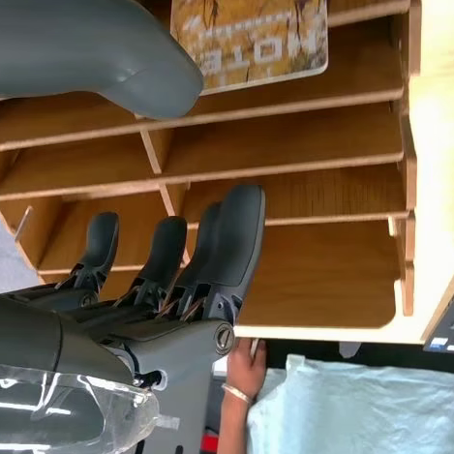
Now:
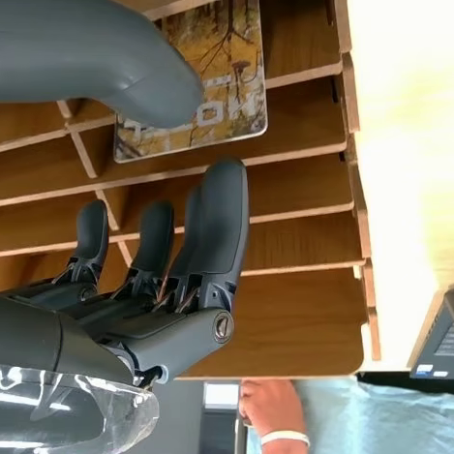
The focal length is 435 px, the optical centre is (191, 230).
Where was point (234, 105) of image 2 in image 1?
[294, 42]
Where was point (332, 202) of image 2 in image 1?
[380, 151]
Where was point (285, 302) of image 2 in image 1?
[317, 255]
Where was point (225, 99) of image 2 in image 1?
[284, 35]
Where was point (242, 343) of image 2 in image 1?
[273, 292]
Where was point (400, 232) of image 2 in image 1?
[432, 199]
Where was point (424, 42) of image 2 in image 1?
out of view
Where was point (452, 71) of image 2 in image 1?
out of view
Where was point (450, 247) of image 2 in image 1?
out of view
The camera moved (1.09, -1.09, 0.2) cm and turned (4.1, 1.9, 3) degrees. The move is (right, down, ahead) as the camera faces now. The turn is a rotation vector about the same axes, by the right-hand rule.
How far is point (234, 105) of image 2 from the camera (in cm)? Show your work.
Match in image 1: (294, 42)
Lens distortion: small
Without the rotation = (294, 42) rotated by (-4.1, -1.9, -3) degrees = (267, 74)
Parallax in x = 267 - 234 = 33 px
Pixels from centre = 267 - 191 = 76 px
Depth = (focal length * move right - pixels from centre * move ahead) / parallax = (435 * 1.09 - 76 * 0.2) / 33 = (474.15 - 15.2) / 33 = 458.95 / 33 = 13.9 cm
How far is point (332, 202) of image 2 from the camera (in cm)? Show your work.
Match in image 1: (380, 151)
Lens distortion: small
Without the rotation = (380, 151) rotated by (-4.1, -1.9, -3) degrees = (358, 174)
Parallax in y = 174 - 202 = -28 px
Pixels from centre = 174 - 230 = -56 px
Depth = (focal length * move down - pixels from centre * move ahead) / parallax = (435 * (-1.09) - (-56) * 0.2) / (-28) = (-474.15 - (-11.2)) / (-28) = -462.95 / (-28) = 16.5 cm
